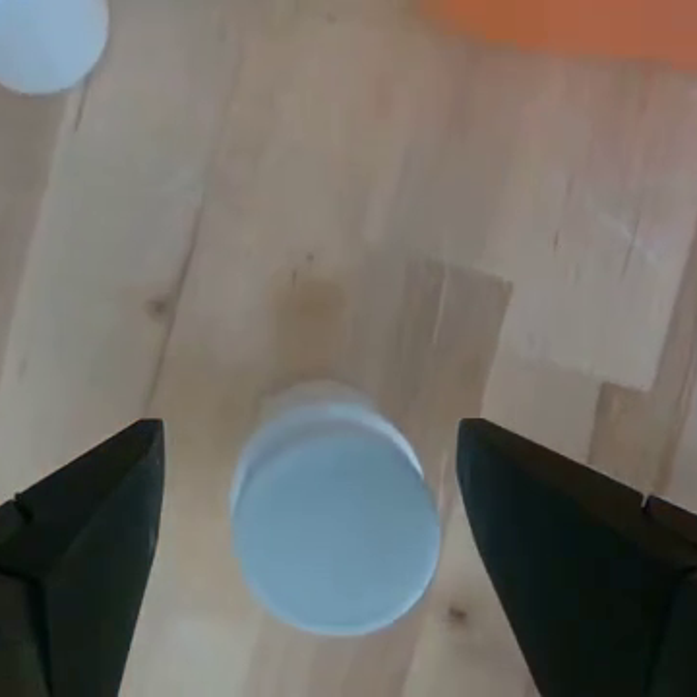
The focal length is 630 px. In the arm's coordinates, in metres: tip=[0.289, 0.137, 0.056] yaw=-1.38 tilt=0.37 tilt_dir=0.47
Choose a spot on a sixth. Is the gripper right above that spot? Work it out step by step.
Sixth: at (332, 508)
Spot straight below the gripper: (326, 455)
Gap right in the image ~ 0.001 m
Gap up in the image ~ -0.007 m
Image right, in the arm's axes = (cos(yaw), sin(yaw)) = (cos(-1.38), sin(-1.38)) = (0.190, -0.982)
Image up, in the arm's axes = (-sin(yaw), cos(yaw)) = (0.982, 0.190)
Move = gap right * image right + gap up * image up = 0.001 * (0.190, -0.982) + (-0.007) * (0.982, 0.190) = (-0.007, -0.002) m
Target = tip + move = (0.289, 0.137) + (-0.007, -0.002) = (0.282, 0.135) m
Distance to move = sqrt((-0.007)**2 + (-0.002)**2) = 0.007 m
Lined up (within 0.02 m)? 0.007 < 0.02, so yes
